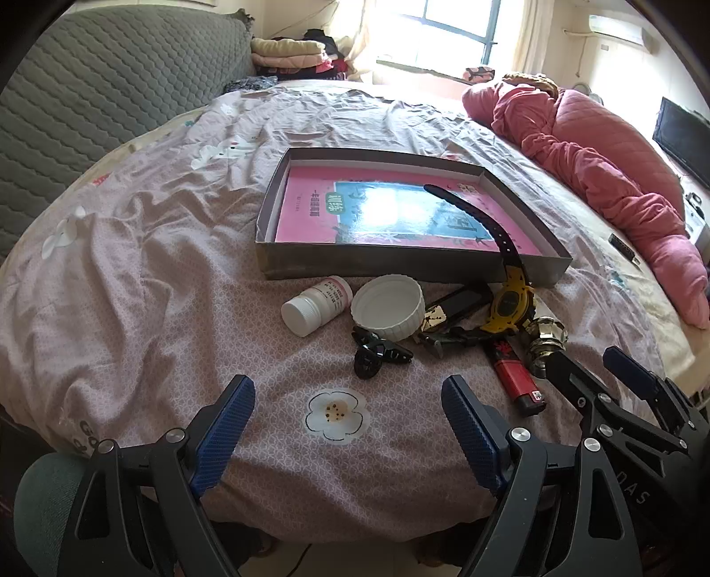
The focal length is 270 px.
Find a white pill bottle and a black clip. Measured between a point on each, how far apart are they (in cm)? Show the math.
White pill bottle: pixel (315, 306), depth ≈ 17.4 cm
Black clip: pixel (375, 351), depth ≈ 16.1 cm
Offset in the image plane ≈ 4.5 cm
Depth offset = 17.4 - 16.1 = 1.3 cm
Total distance = √(offset in the image plane² + depth offset²) = √(4.5² + 1.3²) = 4.7 cm
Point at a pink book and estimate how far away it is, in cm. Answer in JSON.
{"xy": [400, 213], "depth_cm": 27.7}
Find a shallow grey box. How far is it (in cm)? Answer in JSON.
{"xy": [408, 266], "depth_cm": 20.4}
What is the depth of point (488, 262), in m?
0.204
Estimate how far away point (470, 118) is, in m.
0.882
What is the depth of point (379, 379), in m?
0.160
